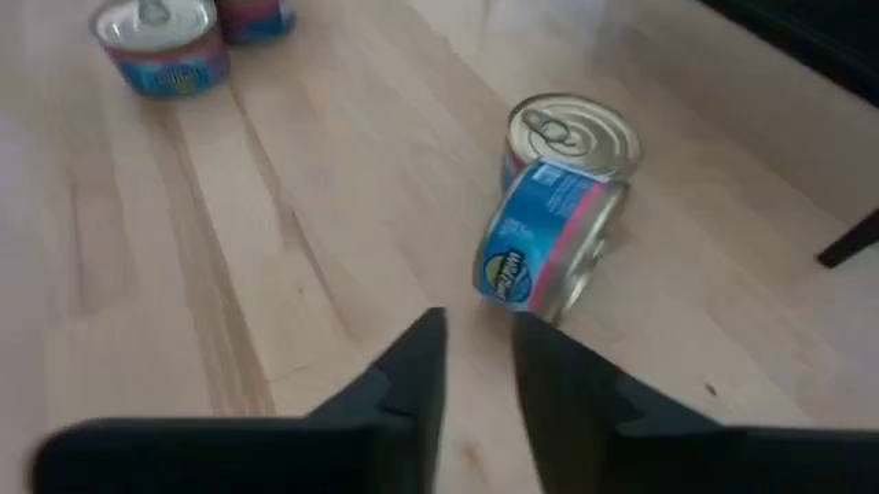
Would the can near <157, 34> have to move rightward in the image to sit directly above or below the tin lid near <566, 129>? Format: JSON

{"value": "yes"}

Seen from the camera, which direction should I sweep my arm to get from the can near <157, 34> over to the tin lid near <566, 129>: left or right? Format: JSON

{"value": "right"}

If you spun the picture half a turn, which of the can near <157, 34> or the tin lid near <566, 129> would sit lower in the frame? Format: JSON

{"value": "the can"}

